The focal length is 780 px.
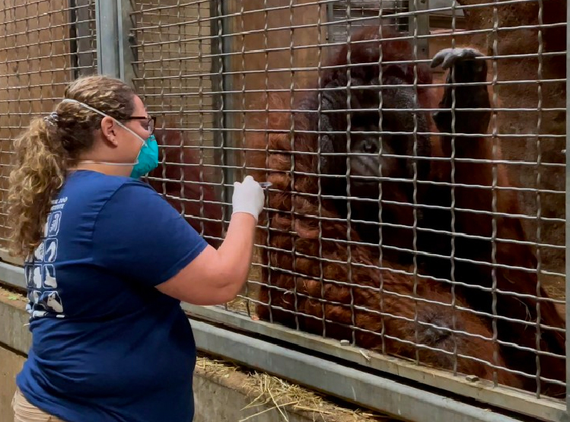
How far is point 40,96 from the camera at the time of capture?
12.5 ft

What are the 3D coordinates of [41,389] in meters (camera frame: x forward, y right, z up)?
(2.07, -0.65, -0.47)

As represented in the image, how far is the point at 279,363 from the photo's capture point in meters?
2.48

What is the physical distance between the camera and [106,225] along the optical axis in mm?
1907

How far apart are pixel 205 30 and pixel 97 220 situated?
8.49 feet

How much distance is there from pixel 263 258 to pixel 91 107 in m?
0.85

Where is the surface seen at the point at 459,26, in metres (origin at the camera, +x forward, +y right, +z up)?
(4.84, 1.07, 1.14)

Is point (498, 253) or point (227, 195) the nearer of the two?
point (498, 253)

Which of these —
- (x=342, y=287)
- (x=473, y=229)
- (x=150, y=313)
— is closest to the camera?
(x=150, y=313)

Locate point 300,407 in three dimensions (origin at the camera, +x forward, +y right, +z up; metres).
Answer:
(2.35, 0.05, -0.59)

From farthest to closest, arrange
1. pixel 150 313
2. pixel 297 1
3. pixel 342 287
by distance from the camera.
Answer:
pixel 297 1
pixel 342 287
pixel 150 313

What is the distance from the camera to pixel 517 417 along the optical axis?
1868 millimetres

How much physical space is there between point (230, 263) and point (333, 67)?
0.56 metres

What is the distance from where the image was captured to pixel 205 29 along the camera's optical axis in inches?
169

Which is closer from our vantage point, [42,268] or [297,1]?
[42,268]

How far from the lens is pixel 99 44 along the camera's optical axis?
3.11 m

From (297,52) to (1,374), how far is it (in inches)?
85.9

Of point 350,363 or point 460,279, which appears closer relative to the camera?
point 350,363

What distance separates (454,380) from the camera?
6.49 feet

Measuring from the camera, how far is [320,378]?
2339 mm

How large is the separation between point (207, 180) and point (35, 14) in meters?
1.39

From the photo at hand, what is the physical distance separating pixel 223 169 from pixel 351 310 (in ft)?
2.24

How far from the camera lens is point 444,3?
5096 mm
